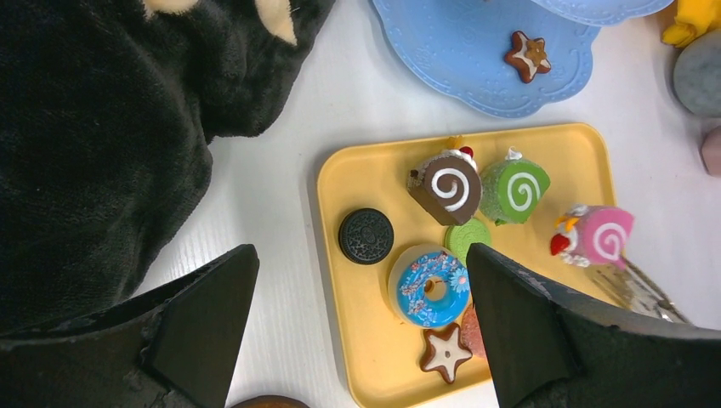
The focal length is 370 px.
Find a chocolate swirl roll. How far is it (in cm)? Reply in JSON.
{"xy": [444, 183], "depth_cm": 29.7}
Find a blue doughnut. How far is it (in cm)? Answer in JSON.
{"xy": [427, 261], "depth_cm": 29.1}
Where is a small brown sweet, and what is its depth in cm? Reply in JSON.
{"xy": [526, 57], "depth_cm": 35.4}
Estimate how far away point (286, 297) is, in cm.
29.0
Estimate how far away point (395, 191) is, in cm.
32.1
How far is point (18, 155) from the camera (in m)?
0.122
